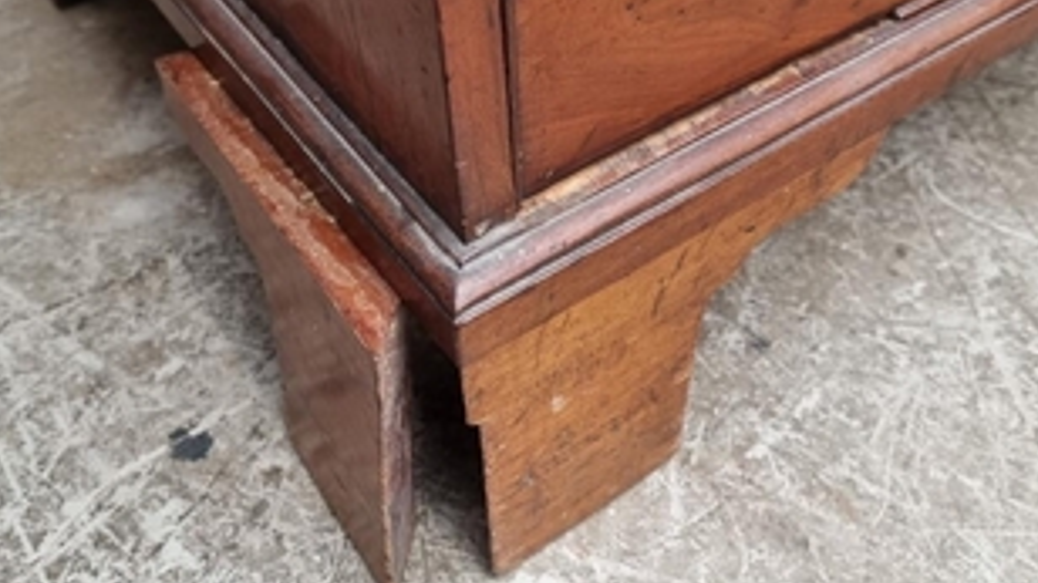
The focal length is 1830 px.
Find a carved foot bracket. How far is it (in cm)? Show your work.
Location: (608, 362)
Opposite edges: (490, 561), (874, 136)
Apparent span = √((874 − 490)² + (561 − 136)²) = 573 px
Actual span ≈ 22.4 cm
Depth = focal length × actual span ÷ apparent span = 1830 × 22.4 ÷ 573 = 71.5 cm
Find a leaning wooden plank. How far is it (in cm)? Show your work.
Location: (315, 325)
Opposite edges: (193, 55), (402, 574)
Apparent span = √((402 − 193)² + (574 − 55)²) = 560 px
Actual span ≈ 22.0 cm
Depth = focal length × actual span ÷ apparent span = 1830 × 22.0 ÷ 560 = 71.9 cm
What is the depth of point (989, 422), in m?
0.817
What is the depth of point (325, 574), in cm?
77.0
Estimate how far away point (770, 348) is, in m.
0.854
